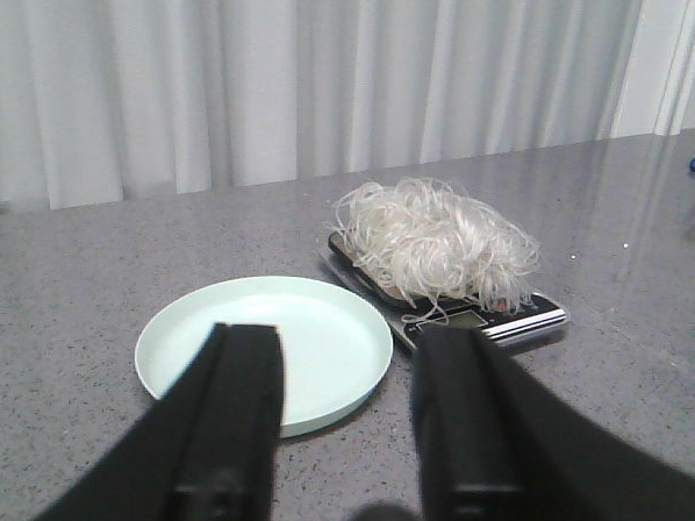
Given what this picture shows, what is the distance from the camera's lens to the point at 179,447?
3.00 inches

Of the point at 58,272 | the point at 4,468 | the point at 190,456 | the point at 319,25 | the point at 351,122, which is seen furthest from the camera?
the point at 351,122

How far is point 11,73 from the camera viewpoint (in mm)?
623

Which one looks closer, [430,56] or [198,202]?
[198,202]

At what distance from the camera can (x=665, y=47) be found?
42.28 inches

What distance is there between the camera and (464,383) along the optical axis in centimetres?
9.7

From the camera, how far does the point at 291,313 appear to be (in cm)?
48.5

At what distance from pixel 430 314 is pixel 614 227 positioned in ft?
1.201

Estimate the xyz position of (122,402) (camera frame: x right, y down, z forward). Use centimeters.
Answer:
(-15.0, 9.5, 39.0)

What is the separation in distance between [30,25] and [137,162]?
0.195m

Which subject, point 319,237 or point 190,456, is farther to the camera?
point 319,237

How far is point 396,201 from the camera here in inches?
19.54

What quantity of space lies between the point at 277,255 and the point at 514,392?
0.522 meters

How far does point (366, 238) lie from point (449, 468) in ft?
1.343

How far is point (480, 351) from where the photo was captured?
0.337 ft

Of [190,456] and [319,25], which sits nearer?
[190,456]

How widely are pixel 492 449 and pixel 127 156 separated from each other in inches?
28.56

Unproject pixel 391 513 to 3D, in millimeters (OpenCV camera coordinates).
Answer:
(24, 137, 319)

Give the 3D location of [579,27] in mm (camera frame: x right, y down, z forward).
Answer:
(398, -400, 965)

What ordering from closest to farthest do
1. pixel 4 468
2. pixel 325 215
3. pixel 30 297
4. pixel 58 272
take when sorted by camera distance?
pixel 4 468 < pixel 30 297 < pixel 58 272 < pixel 325 215

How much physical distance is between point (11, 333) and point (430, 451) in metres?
0.462

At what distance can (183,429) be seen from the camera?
0.080m

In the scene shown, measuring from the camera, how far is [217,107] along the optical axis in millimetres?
759
